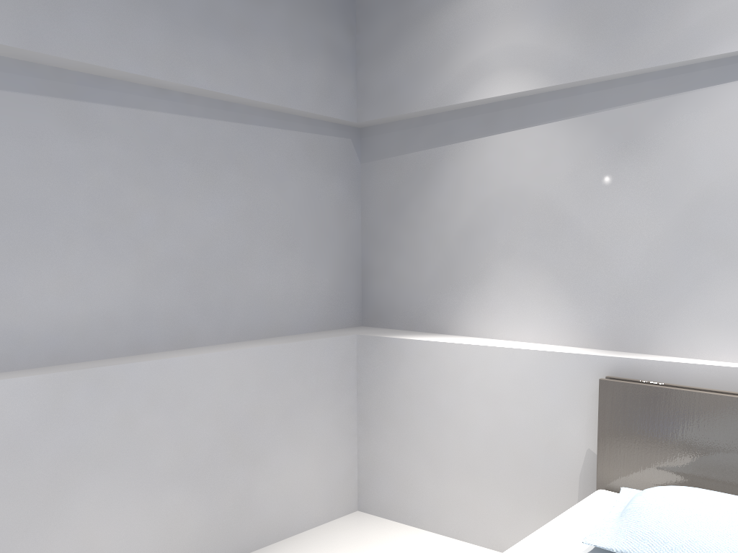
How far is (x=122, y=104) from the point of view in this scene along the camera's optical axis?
2.53 meters

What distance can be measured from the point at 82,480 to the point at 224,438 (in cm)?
58

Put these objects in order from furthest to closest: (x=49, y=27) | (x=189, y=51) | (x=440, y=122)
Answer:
(x=440, y=122)
(x=189, y=51)
(x=49, y=27)

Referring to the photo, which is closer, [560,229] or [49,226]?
[49,226]

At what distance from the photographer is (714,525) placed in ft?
5.74

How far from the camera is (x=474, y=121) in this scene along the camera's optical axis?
3.02m

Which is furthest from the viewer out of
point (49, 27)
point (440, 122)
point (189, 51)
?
point (440, 122)

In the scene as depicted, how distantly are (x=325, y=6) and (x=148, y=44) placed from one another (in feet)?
3.48

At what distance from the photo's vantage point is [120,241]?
254 cm

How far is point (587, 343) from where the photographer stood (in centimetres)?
268

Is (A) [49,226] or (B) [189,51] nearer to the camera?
(A) [49,226]

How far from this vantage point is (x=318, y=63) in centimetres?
317

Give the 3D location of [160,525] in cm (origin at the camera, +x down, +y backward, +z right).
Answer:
(98, -250, -82)

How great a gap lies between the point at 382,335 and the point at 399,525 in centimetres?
91

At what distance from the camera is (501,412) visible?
9.04 feet

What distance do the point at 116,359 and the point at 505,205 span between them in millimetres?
1790

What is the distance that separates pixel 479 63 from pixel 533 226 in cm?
78

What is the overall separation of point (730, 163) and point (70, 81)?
243 cm

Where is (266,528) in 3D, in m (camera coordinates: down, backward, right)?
(1.12, -2.85, -0.46)

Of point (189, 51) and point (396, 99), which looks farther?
point (396, 99)

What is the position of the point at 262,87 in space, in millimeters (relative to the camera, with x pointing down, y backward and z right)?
(-861, -2909, -484)

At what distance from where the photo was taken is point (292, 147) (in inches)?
125

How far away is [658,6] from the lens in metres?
2.39
